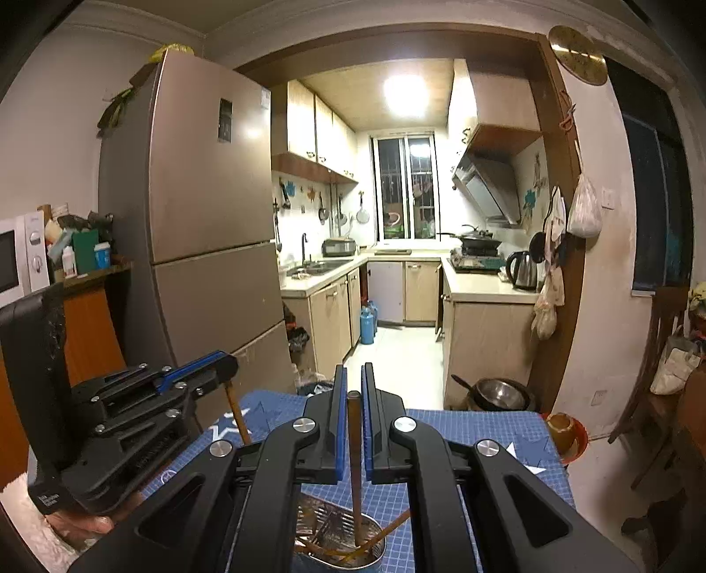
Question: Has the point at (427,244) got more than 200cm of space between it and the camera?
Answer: Yes.

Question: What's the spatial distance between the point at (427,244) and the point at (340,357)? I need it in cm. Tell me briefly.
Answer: Just about 180cm.

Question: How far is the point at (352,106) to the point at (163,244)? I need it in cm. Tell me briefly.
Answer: Roughly 240cm in a straight line.

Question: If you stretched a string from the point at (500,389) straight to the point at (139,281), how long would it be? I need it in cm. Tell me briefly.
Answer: roughly 169cm

